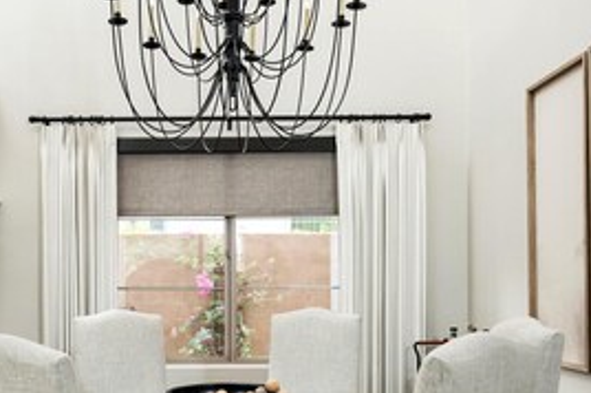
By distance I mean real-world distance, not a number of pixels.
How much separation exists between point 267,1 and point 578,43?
156 cm

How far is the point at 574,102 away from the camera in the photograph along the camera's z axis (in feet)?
11.1

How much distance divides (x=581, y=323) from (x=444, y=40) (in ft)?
6.97

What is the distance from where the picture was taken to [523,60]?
391cm

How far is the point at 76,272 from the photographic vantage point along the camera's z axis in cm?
411

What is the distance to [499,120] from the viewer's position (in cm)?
419

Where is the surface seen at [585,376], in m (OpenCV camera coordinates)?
(1.22, 0.78, 3.23)

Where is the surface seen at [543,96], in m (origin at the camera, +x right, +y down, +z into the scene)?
(1.13, -0.45, 3.67)

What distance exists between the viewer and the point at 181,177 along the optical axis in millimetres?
4400

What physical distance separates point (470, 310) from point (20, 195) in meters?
2.78

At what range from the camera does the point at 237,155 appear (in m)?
4.44

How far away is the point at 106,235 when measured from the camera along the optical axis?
419 cm

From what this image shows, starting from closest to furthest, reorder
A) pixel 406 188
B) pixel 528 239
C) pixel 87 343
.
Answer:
pixel 87 343
pixel 528 239
pixel 406 188

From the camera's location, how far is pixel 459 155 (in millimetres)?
4635

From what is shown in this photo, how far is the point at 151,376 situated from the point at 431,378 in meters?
1.98

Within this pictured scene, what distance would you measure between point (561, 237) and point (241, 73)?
5.80ft

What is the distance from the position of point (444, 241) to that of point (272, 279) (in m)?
1.06

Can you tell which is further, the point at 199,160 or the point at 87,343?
the point at 199,160

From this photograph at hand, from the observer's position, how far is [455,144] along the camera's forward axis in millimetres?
4640

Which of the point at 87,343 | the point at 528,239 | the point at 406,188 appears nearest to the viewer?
the point at 87,343

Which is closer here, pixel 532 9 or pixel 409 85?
pixel 532 9

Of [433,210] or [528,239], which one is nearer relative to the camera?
[528,239]

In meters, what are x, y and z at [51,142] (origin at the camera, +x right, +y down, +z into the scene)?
(-1.43, -0.31, 4.22)
